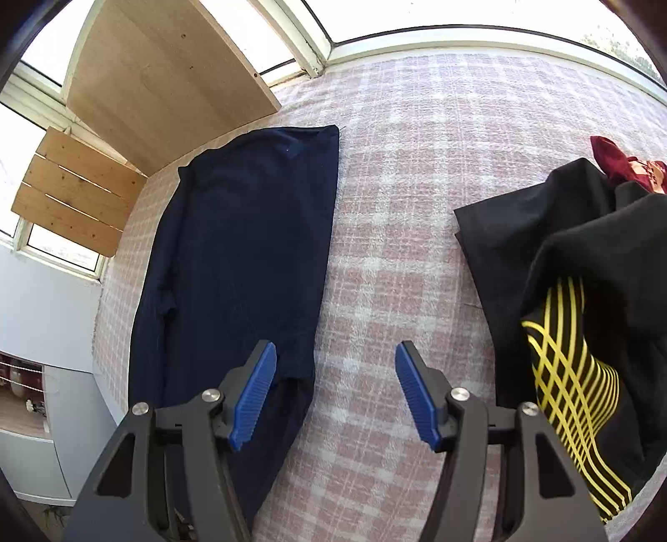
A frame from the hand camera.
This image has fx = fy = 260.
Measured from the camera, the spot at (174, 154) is 47.7 cm away.
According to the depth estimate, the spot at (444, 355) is 15.4 cm from the camera.
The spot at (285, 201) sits 24.5 cm from the camera.
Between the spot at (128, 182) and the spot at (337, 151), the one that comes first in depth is the spot at (337, 151).
